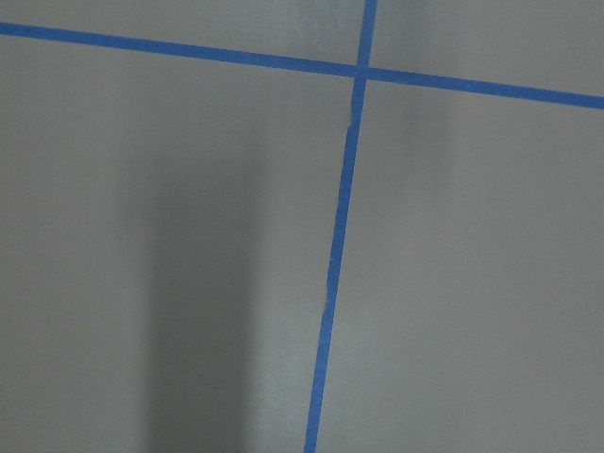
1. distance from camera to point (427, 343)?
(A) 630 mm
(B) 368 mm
B
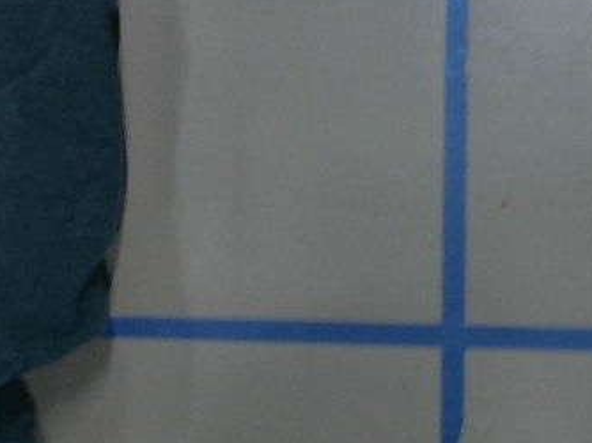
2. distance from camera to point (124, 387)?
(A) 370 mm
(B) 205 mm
A
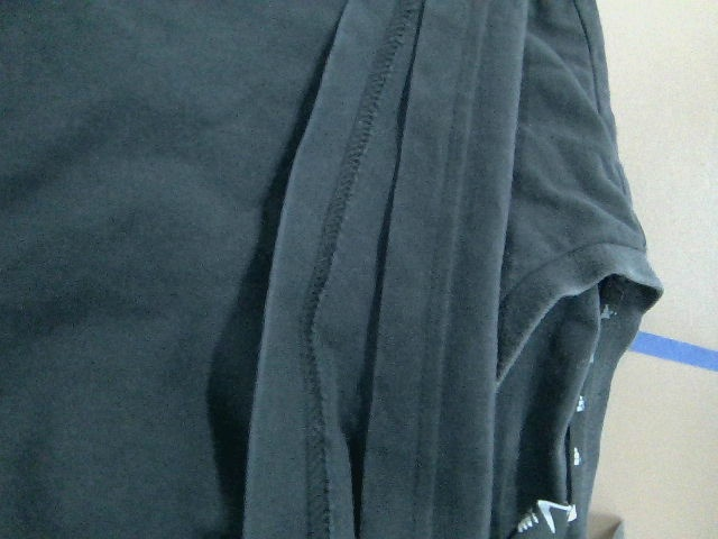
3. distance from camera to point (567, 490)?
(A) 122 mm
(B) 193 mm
B
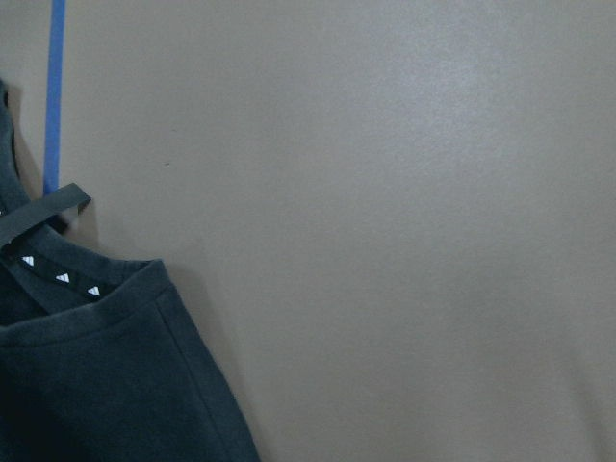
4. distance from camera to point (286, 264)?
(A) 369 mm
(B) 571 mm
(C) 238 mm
C
